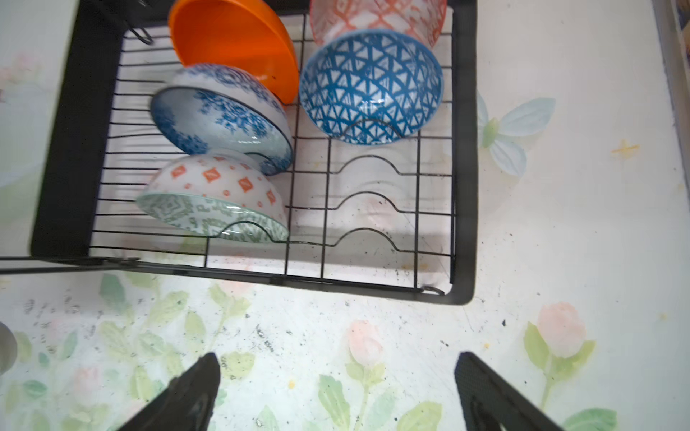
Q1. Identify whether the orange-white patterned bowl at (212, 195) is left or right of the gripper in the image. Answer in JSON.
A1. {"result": "left"}

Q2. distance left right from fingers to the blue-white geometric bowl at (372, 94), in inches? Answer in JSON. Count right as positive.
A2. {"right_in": 1.4}

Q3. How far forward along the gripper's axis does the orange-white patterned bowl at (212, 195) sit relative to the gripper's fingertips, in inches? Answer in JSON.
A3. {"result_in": 3.7}

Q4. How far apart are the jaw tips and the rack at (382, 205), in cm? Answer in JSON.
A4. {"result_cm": 18.6}

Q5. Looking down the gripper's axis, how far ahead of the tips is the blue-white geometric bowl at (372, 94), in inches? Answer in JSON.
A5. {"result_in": 7.8}

